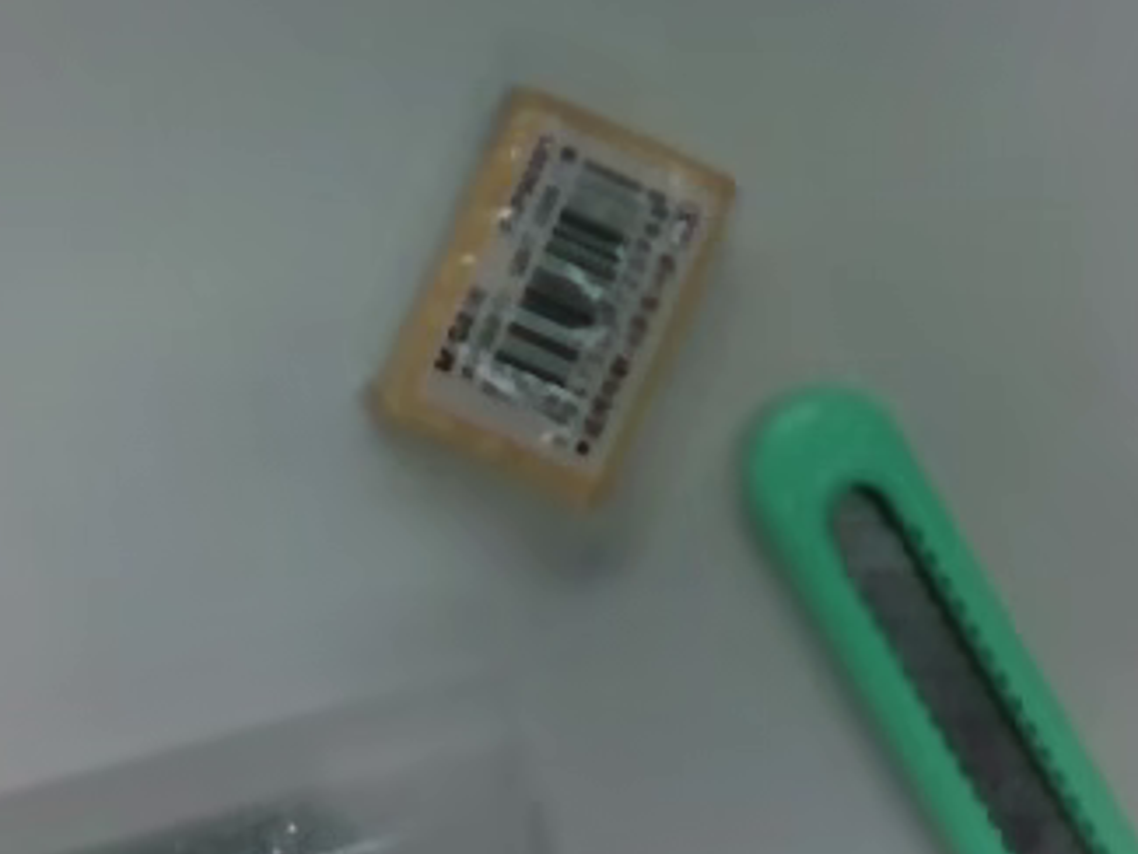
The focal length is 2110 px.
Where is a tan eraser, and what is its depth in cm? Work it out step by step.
Location: (554, 306)
Endpoints: (483, 456), (633, 132)
Span in pixels = sqrt((633 - 483)^2 + (456 - 132)^2) = 357 px
Real span ≈ 3.1 cm
Distance = focal length * real span / span in pixels = 2110 * 3.1 / 357 = 18.3 cm
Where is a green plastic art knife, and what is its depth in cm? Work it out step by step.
Location: (898, 596)
Endpoints: (937, 832), (1079, 749)
Span in pixels = sqrt((1079 - 937)^2 + (832 - 749)^2) = 164 px
Real span ≈ 1.5 cm
Distance = focal length * real span / span in pixels = 2110 * 1.5 / 164 = 19.3 cm
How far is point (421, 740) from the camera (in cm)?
18.8
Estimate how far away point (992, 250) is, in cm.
19.7
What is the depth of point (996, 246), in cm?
19.7
